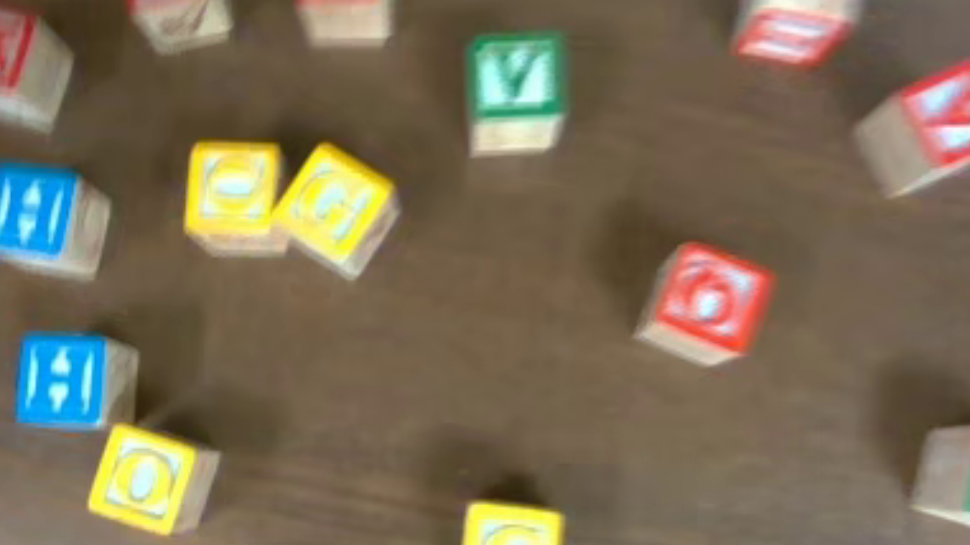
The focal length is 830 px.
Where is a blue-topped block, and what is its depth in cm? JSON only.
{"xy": [75, 378], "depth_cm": 27.9}
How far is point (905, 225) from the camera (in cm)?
30.0
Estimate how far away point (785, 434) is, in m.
0.296
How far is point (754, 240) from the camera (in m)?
0.302
